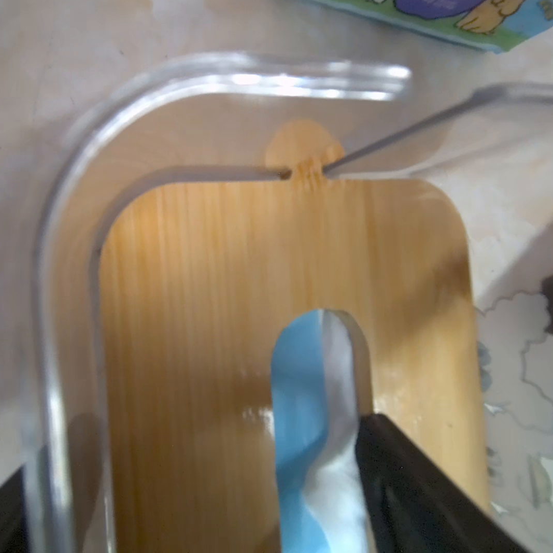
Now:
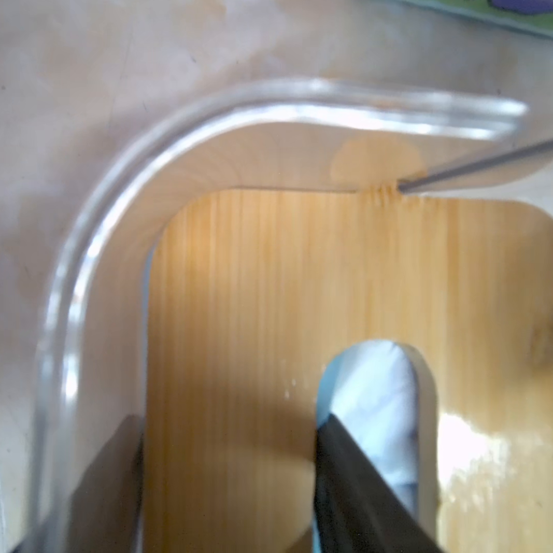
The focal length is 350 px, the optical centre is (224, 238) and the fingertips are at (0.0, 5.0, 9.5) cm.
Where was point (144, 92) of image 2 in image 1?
[70, 84]
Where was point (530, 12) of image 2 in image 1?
[430, 17]
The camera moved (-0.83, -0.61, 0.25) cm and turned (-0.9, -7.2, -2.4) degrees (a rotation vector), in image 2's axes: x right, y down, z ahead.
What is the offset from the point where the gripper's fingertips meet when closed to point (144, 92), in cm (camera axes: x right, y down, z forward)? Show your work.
Match in image 1: (70, 84)
Lens distortion: small
Corrected for the turn = (70, 84) rotated by (0.9, 7.2, 2.4) degrees = (125, 79)
Disparity in x = 125 - 144 = -19 px
Pixels from centre = 125 - 224 = -99 px
Depth = (focal length * move right - pixels from centre * move ahead) / disparity = (350 * (-0.83) - (-99) * 0.25) / (-19) = (-290.5 - (-24.75)) / (-19) = -265.75 / (-19) = 14.0 cm
Right of the camera ≈ -3.2 cm
Down from the camera ≈ -5.4 cm
From the fingertips = (right, down, depth) - fingertips = (-3.2, -5.4, 14.0) - (0.0, 5.0, 9.5) = (-3.2, -10.4, 4.5) cm
Between the fingers? no
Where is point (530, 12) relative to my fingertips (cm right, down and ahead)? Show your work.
Match in image 1: (430, 17)
Lens distortion: small, but non-square pixels can throw off triangulation
Estimated depth ≈ 14.8 cm
Right of the camera ≈ 13.0 cm
Down from the camera ≈ -9.0 cm
From the fingertips = (right, down, depth) - fingertips = (13.0, -9.0, 14.8) - (0.0, 5.0, 9.5) = (13.0, -14.0, 5.3) cm
Between the fingers? no
